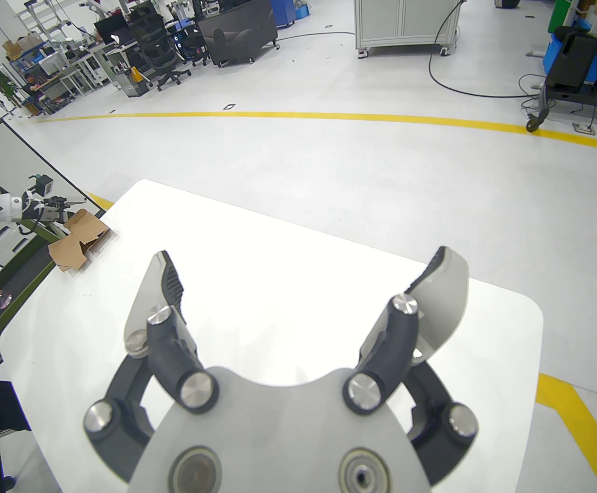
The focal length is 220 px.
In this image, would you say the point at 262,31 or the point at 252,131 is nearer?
the point at 252,131

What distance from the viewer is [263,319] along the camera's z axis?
369 mm

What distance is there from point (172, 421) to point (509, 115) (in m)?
2.215

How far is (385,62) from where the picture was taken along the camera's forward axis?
2.256 meters

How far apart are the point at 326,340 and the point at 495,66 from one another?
9.443 feet

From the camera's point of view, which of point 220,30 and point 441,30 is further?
point 220,30

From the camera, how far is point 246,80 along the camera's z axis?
106.61 inches

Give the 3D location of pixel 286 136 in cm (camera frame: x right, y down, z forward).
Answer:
(-6.6, -79.7, 181.6)

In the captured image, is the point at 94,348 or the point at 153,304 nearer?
the point at 153,304

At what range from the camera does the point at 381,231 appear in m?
1.117

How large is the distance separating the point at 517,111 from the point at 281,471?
2.280 meters

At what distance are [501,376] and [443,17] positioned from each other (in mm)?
2974

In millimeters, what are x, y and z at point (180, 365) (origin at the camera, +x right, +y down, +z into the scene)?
(-34, 40, 64)

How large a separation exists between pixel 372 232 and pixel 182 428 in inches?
45.61

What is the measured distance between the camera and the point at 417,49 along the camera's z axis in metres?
2.318

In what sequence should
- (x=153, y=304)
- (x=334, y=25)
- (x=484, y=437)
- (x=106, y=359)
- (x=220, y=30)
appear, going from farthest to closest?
(x=334, y=25), (x=220, y=30), (x=106, y=359), (x=484, y=437), (x=153, y=304)

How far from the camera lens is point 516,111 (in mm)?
1416

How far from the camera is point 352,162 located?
146.3 cm

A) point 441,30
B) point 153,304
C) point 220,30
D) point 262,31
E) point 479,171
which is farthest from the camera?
point 262,31

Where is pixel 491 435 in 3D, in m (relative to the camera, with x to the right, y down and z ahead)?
(0.231, 0.236, 0.223)

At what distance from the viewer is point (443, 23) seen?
1.902 metres

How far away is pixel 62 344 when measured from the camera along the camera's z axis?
0.420 metres

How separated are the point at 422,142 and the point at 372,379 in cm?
172.4
